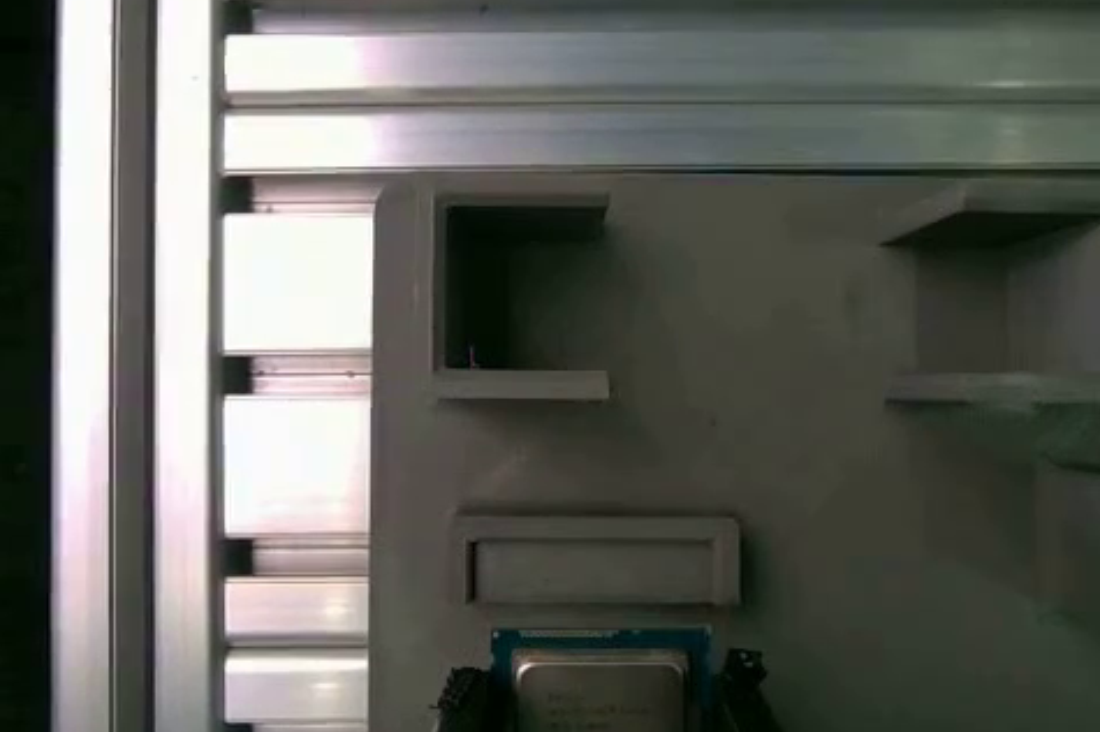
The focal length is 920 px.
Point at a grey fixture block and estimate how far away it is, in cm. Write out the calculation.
Position in the image: (515, 559)
Edge pixels: (454, 559), (739, 561)
Size in the image = sqrt((739 - 454)^2 + (561 - 559)^2) = 285 px
Real size ≈ 5.7 cm
Distance from the camera = focal length * real size / size in the image = 920 * 5.7 / 285 = 18.4 cm
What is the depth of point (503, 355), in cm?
19.6
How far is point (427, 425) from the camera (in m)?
0.196
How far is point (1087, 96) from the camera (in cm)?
20.5
